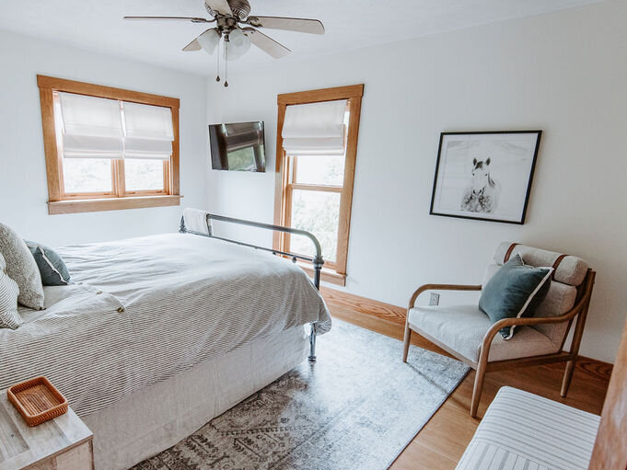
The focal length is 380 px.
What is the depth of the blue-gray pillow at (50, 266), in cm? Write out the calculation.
Endpoints: (26, 241), (68, 284)
Actual span ≈ 31.7 cm
Apparent span = sqrt((68 - 26)^2 + (284 - 241)^2) = 60 px
Distance = focal length * actual span / apparent span = 380 * 31.7 / 60 = 200.8 cm
